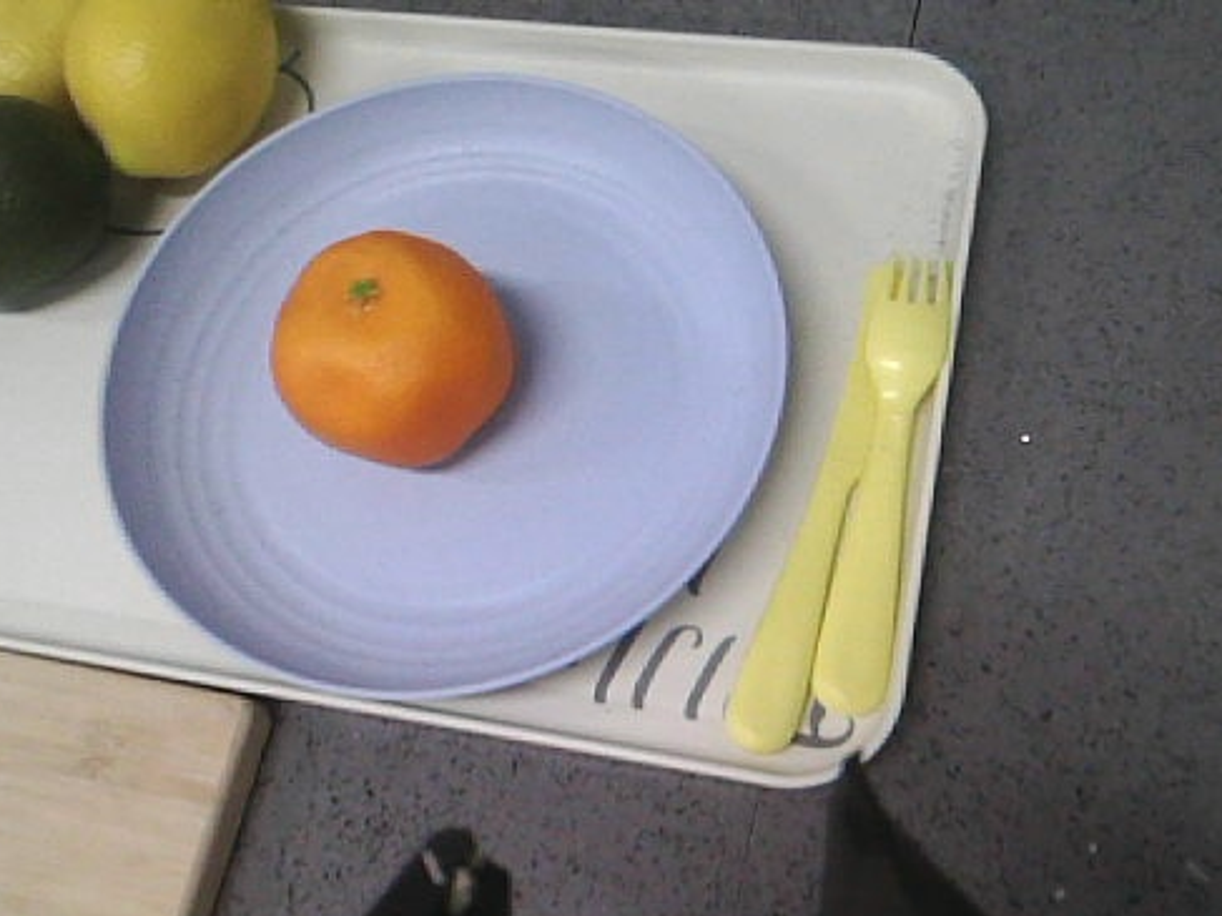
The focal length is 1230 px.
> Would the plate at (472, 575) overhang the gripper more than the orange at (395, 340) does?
Yes.
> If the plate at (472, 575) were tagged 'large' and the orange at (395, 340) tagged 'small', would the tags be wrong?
No.
